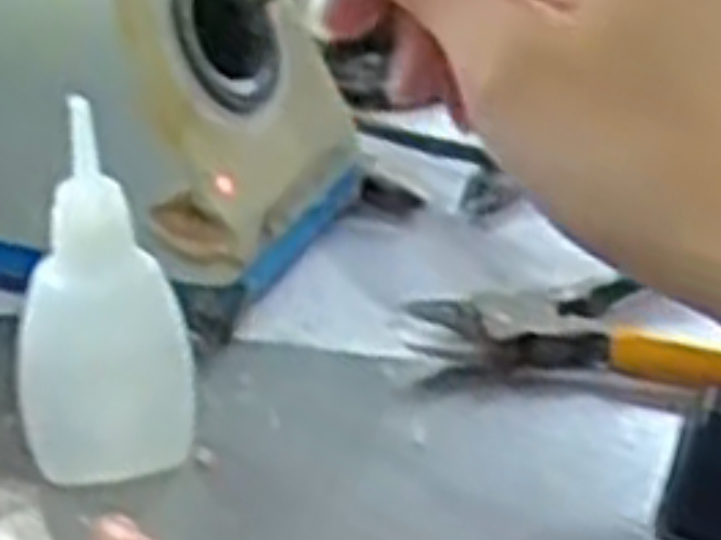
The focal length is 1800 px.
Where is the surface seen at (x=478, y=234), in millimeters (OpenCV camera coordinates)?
(32, -10, 493)

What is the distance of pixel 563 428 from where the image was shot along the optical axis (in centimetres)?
41.2

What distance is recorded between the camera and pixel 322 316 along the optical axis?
1.489 ft

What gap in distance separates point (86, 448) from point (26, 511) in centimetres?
1.8

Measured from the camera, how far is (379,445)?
0.400 m

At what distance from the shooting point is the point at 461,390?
0.424 meters

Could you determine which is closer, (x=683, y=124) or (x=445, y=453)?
(x=683, y=124)

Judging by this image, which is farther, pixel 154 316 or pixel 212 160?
pixel 212 160

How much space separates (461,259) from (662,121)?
5.55 inches

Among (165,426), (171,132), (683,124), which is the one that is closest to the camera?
(683,124)

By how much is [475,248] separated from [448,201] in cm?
2.2

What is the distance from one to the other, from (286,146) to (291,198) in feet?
0.044

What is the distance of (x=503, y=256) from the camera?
1.580 feet

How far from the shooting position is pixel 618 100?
0.351 metres

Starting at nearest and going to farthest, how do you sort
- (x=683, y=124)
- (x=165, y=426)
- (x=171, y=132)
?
1. (x=683, y=124)
2. (x=165, y=426)
3. (x=171, y=132)

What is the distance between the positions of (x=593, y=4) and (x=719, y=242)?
5.5 centimetres

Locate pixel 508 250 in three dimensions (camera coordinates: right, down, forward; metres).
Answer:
(0.040, -0.005, 0.485)

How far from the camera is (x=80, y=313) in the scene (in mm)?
374

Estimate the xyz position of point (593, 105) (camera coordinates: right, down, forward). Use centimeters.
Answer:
(4.6, -3.3, 35.5)

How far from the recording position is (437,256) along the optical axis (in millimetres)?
484

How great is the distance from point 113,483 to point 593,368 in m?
0.120

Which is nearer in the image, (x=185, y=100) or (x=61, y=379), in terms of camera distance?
(x=61, y=379)

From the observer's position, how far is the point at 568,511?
38.4 cm
